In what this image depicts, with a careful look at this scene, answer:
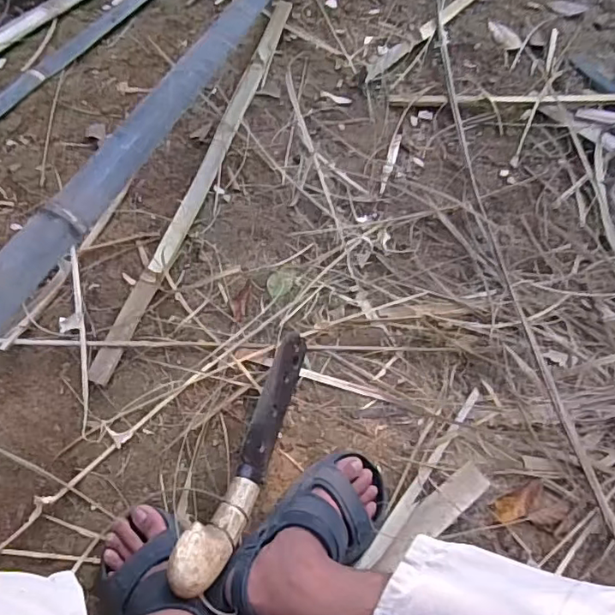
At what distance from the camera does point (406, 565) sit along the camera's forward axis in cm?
54.8

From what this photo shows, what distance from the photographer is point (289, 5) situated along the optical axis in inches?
46.73

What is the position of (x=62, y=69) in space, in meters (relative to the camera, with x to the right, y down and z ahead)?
(-0.466, -0.451, 1.028)

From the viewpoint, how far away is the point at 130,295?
82.5cm

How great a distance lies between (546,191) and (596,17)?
55.2cm

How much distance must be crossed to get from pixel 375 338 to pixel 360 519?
11.04 inches

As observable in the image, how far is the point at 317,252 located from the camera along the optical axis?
35.60 inches

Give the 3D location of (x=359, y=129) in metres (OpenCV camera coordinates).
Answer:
(0.092, -0.328, 1.054)

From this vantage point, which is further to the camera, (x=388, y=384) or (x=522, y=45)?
(x=522, y=45)

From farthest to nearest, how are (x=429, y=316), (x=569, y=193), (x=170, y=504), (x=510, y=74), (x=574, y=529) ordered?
(x=510, y=74) > (x=569, y=193) > (x=429, y=316) > (x=574, y=529) > (x=170, y=504)

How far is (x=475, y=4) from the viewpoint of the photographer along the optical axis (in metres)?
1.290

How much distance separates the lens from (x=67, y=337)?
0.788 metres

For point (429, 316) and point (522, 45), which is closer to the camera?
point (429, 316)

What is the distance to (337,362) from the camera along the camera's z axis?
32.57 inches

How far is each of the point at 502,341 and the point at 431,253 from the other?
187 mm

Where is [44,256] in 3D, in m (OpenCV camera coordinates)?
(-0.237, -0.046, 0.480)

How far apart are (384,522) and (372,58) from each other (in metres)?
0.884

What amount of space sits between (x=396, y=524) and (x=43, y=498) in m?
0.453

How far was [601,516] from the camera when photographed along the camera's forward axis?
76.3cm

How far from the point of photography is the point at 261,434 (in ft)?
2.319

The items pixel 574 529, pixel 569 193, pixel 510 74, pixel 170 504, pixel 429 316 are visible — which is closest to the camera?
pixel 170 504

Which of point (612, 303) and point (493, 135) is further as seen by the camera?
point (493, 135)

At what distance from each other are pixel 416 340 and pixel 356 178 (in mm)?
312
